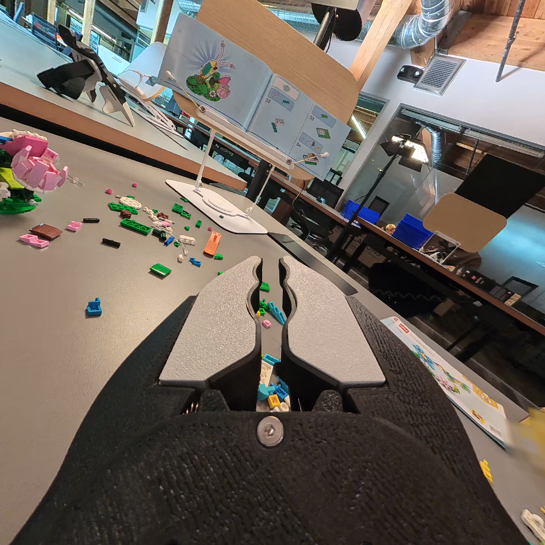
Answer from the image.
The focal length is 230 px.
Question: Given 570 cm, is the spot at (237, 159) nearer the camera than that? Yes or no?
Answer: Yes.

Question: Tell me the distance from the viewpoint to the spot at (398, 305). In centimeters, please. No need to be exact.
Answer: I'd say 156 cm.

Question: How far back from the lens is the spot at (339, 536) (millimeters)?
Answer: It's about 37 mm away.

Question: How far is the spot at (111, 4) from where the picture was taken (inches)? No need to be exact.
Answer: It's about 191 in away.

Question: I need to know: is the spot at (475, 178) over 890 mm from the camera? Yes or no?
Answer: Yes.

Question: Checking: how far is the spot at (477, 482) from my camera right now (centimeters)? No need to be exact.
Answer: That's 5 cm.

